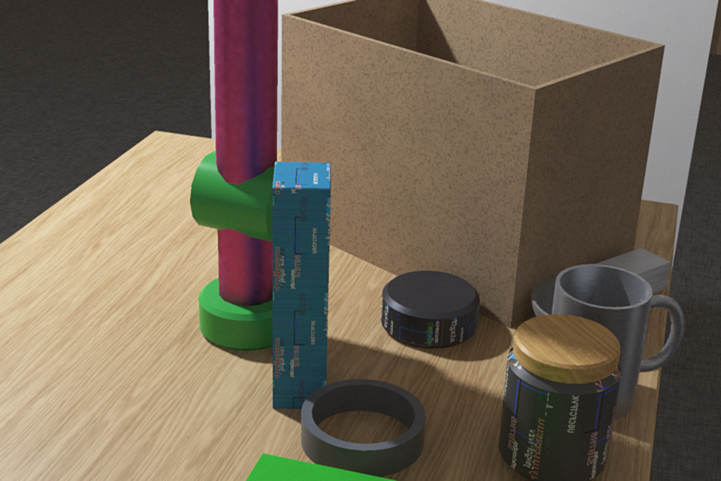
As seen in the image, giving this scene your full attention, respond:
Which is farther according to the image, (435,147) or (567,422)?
(435,147)

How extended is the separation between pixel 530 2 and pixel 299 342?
726mm

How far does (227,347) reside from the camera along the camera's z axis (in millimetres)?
947

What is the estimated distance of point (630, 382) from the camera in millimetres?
865

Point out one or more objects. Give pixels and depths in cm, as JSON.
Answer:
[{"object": "can", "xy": [429, 309], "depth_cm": 95.0}]

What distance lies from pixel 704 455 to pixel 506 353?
3.811 ft

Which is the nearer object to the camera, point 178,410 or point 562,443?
point 562,443

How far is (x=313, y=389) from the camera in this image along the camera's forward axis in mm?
864

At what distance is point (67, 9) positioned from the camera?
14.984ft

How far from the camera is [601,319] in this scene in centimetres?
83.2

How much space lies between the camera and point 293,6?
1504mm

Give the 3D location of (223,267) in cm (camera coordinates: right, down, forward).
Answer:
(-11.4, 2.2, 93.7)

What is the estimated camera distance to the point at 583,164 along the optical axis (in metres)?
0.994

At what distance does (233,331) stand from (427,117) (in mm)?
252

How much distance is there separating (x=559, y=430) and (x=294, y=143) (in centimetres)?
47.0

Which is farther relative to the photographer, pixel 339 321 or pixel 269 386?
pixel 339 321

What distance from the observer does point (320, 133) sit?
109.6cm

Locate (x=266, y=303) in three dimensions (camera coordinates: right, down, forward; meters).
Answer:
(-0.079, 0.053, 0.950)
